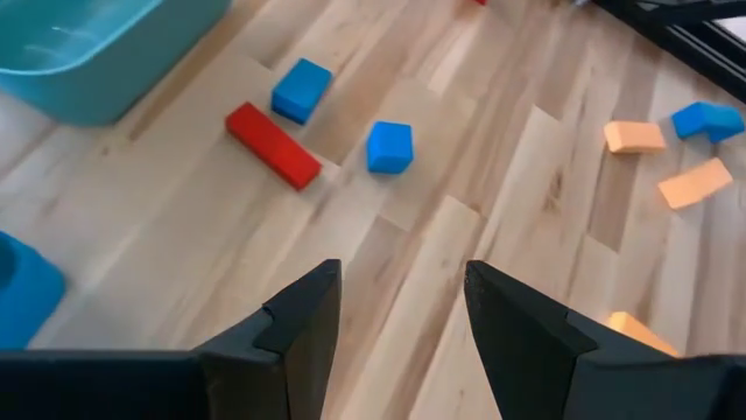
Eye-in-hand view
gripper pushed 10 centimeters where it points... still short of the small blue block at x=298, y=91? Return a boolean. true
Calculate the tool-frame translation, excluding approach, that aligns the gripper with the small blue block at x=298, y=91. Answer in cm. To line the gripper up with the small blue block at x=298, y=91 in its own frame, it should move 7.0 centimeters to the left and 4.4 centimeters up.
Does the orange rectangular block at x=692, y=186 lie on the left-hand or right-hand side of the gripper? Hmm, right.
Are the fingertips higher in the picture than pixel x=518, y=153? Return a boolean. False.
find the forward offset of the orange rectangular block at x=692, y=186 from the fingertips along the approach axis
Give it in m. Roughly 0.263 meters ahead of the tips.
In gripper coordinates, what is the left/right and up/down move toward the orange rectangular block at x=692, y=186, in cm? It's 30.4 centimeters to the right and 4.6 centimeters down.
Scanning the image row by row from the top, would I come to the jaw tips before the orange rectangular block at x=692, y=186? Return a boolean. False.
